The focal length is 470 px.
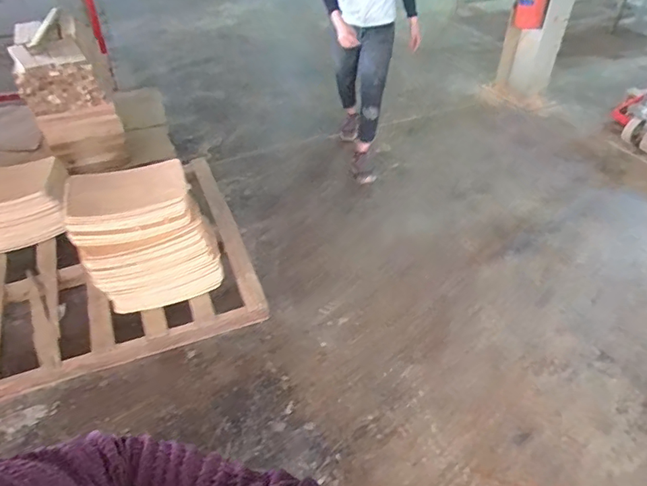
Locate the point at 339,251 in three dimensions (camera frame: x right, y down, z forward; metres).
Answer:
(0.069, 0.037, 2.075)

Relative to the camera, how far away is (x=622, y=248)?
218.2 cm

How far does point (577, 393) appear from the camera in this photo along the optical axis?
1610mm

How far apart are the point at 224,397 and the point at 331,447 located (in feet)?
1.25

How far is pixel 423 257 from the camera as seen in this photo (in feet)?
6.84

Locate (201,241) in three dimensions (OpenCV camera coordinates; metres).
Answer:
(-0.422, -0.006, 1.633)

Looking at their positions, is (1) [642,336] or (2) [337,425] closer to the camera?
(2) [337,425]

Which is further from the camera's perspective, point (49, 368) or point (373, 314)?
point (373, 314)

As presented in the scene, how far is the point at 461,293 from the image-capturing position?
1.94 metres

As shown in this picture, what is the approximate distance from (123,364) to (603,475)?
5.043 feet

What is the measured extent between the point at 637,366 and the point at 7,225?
229.1 centimetres

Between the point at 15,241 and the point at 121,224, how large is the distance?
0.55 metres

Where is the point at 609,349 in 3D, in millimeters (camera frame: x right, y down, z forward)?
(1041, 389, 1724)

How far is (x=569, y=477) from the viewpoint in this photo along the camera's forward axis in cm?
137.8

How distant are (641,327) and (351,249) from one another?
1168 mm

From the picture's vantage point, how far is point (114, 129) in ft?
7.13

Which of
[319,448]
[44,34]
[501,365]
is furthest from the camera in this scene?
[44,34]

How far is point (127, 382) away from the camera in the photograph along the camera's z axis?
157.5 cm

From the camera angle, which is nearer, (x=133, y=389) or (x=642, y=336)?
(x=133, y=389)

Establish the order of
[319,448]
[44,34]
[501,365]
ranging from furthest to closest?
[44,34] > [501,365] > [319,448]

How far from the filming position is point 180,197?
1590mm

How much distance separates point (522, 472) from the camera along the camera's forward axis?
1396mm

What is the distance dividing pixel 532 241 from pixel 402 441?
47.53 inches
